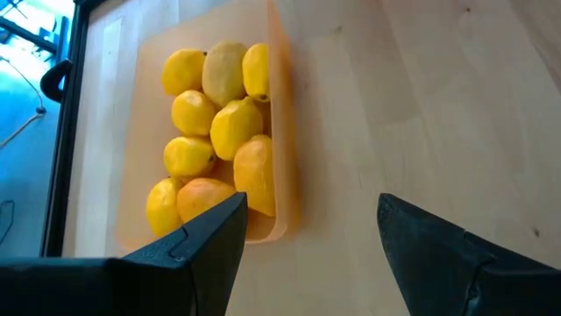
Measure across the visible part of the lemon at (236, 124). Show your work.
Physical size ≈ 5.9 cm
Opposite edges: (213, 146), (256, 107)
Apparent size = √((256 − 213)² + (146 − 107)²) = 58 px
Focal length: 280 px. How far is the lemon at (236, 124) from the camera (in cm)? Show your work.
Depth = focal length × physical size / apparent size = 280 × 5.9 / 58 = 28.5 cm
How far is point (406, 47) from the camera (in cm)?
27.7
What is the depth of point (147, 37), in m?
0.466
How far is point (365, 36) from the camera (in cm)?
29.8
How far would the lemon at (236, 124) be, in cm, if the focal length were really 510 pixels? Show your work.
Depth = focal length × physical size / apparent size = 510 × 5.9 / 58 = 51.9 cm
